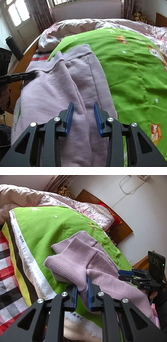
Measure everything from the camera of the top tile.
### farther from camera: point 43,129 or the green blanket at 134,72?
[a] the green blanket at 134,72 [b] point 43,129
[a] the green blanket at 134,72

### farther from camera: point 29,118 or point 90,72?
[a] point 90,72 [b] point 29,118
[a] point 90,72

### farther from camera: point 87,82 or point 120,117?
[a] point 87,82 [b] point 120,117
[a] point 87,82

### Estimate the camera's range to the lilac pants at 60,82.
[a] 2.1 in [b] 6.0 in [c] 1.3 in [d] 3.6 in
[b] 6.0 in

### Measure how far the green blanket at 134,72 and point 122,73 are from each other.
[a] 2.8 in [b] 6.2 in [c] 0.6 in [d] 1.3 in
[d] 1.3 in

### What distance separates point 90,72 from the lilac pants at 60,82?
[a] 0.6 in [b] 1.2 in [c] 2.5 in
[c] 2.5 in

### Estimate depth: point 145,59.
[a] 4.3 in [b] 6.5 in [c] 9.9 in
[b] 6.5 in

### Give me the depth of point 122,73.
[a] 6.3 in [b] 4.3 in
[a] 6.3 in

